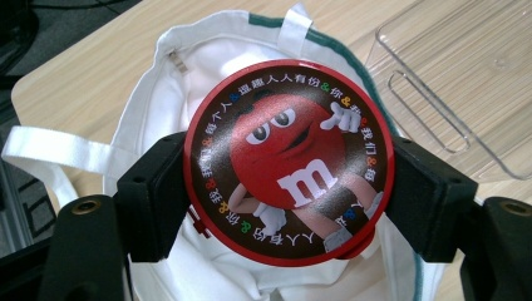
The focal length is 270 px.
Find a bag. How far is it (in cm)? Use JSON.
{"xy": [237, 39], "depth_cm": 26.3}
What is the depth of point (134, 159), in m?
0.23
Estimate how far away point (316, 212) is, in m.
0.07
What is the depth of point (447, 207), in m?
0.07
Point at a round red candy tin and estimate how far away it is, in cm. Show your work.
Position in the image: (289, 151)
Edges: (185, 163), (393, 163)
Size in pixels = 393 − 185 = 208 px
Actual size ≈ 5.7 cm
Distance from the camera = focal length × actual size / size in pixels = 270 × 5.7 / 208 = 7.4 cm
